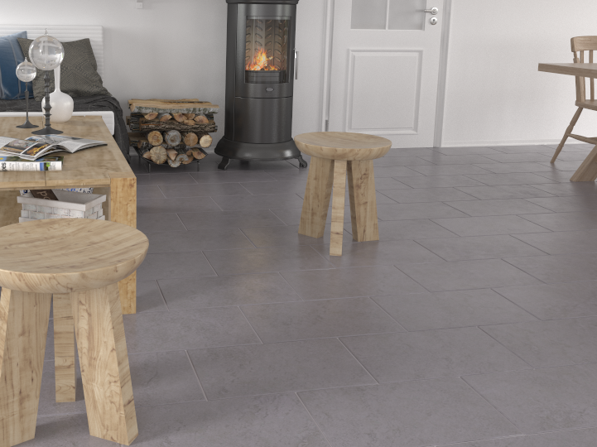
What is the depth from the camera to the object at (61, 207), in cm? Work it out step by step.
Edges: (17, 201), (106, 197)
Actual size across the view ~ 32.6 cm
Apparent size = sqrt((106 - 17)**2 + (201 - 197)**2) = 89 px
Focal length ~ 730 px
Distance = focal length * actual size / apparent size = 730 * 32.6 / 89 = 267.4 cm
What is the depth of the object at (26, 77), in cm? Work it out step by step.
Edges: (25, 58), (27, 129)
Actual size across the view ~ 33.3 cm
Apparent size = sqrt((27 - 25)**2 + (129 - 58)**2) = 71 px
Distance = focal length * actual size / apparent size = 730 * 33.3 / 71 = 342.4 cm
